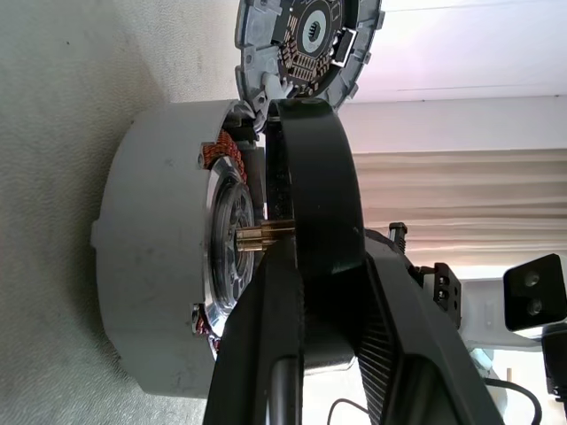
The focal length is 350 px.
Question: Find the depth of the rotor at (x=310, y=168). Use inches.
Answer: 2.9 in.

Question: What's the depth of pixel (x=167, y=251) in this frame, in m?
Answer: 0.085 m.

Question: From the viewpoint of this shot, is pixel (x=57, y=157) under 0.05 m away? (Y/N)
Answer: N.

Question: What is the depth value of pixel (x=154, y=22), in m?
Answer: 0.122 m.

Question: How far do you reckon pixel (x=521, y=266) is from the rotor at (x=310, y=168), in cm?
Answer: 21.7 cm.

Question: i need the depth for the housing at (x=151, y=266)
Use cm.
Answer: 8.6 cm.

